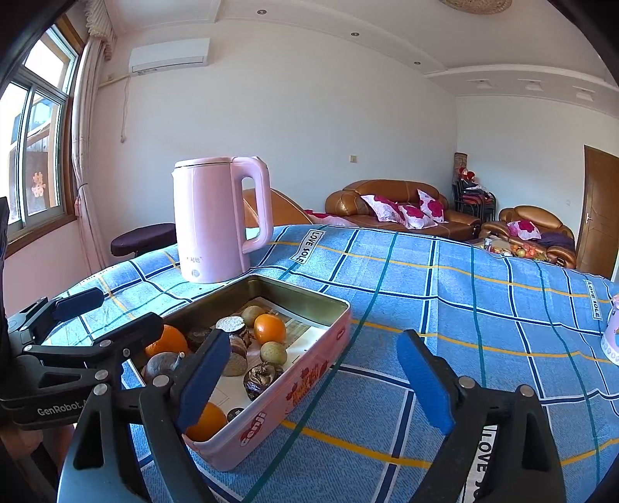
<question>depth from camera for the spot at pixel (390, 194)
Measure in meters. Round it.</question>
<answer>I'd say 2.66m.</answer>
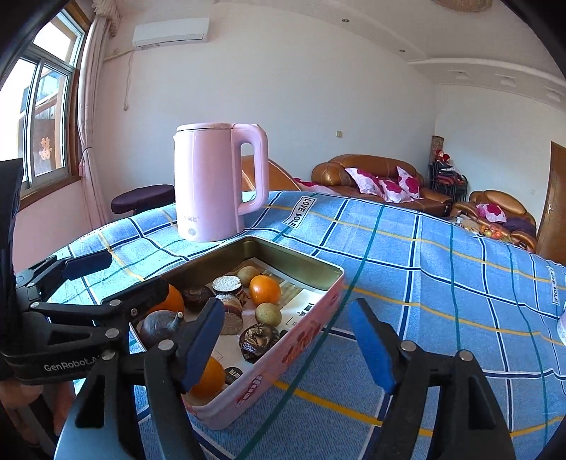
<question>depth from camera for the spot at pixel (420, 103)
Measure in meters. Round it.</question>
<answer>I'd say 2.81m.</answer>
